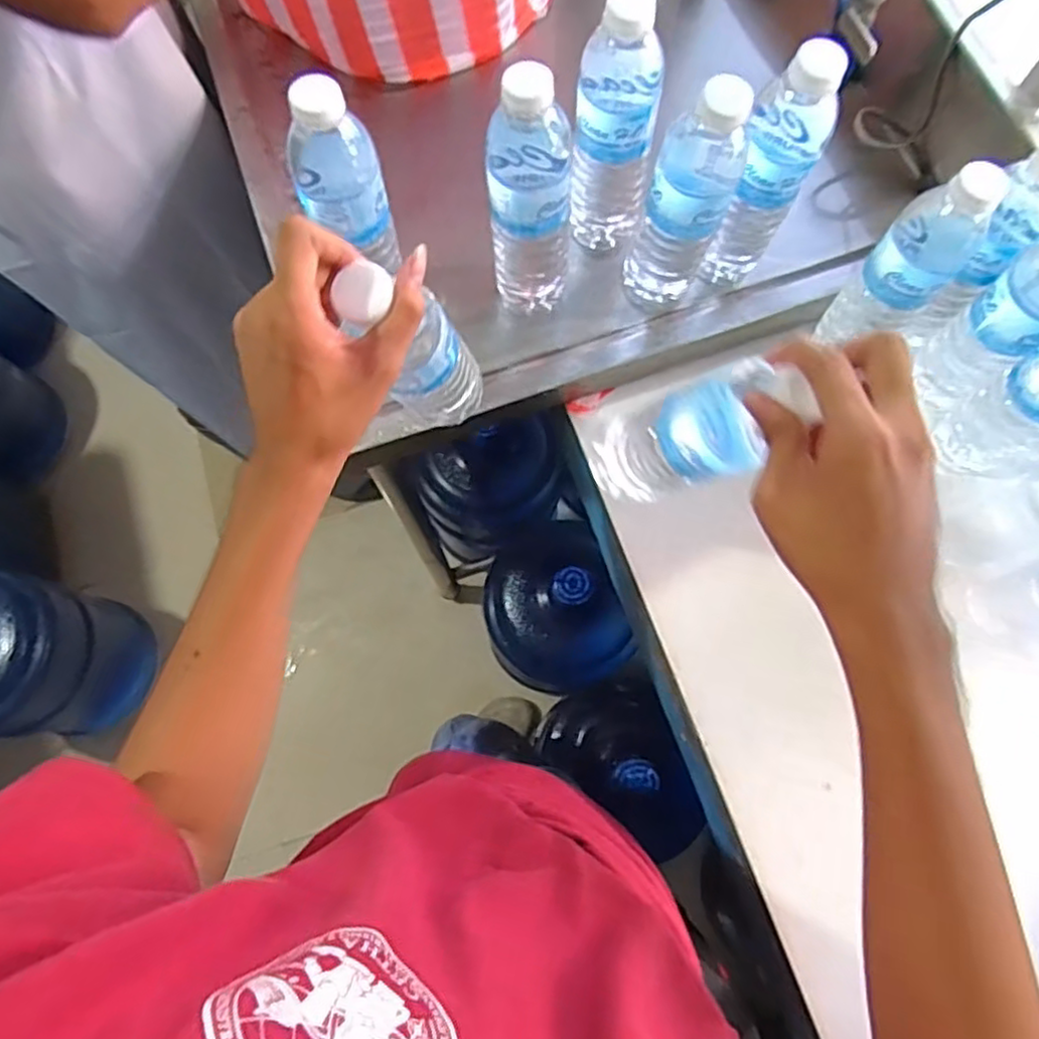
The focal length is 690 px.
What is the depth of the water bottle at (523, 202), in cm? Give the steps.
Endpoints: (528, 60), (528, 313)
Actual size ≈ 19.2 cm
Apparent size = 313 - 60 = 253 px
Distance from the camera = focal length · actual size / apparent size = 690 · 19.2 / 253 = 52.4 cm
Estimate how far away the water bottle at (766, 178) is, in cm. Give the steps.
Endpoints: (818, 37), (736, 285)
Actual size ≈ 19.8 cm
Apparent size = √((818 - 736)² + (285 - 37)²) = 261 px
Distance from the camera = focal length · actual size / apparent size = 690 · 19.8 / 261 = 52.3 cm
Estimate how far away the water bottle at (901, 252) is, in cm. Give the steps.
Endpoints: (987, 161), (849, 340)
Actual size ≈ 17.2 cm
Apparent size = √((987 - 849)² + (340 - 161)²) = 226 px
Distance from the camera = focal length · actual size / apparent size = 690 · 17.2 / 226 = 52.5 cm
